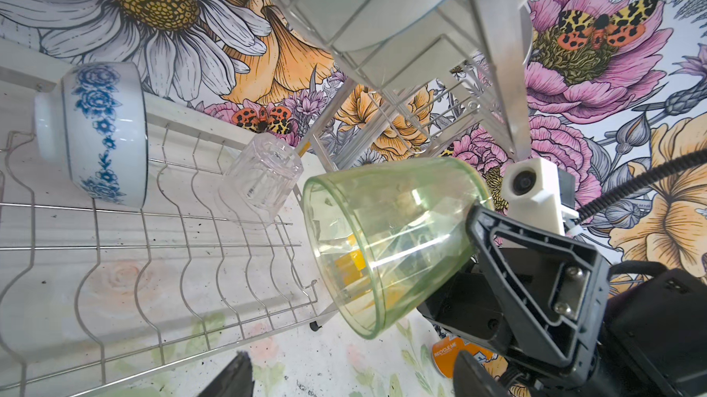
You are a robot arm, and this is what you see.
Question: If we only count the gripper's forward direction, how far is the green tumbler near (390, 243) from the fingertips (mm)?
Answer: 41 millimetres

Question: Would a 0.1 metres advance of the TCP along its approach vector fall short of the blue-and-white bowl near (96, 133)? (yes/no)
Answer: yes

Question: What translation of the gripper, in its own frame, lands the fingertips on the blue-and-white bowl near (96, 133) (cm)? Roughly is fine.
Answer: left 18 centimetres, up 5 centimetres and forward 13 centimetres

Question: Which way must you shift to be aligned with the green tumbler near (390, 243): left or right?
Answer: right

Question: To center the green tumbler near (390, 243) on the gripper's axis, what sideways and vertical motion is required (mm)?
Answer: right 18 millimetres and up 24 millimetres

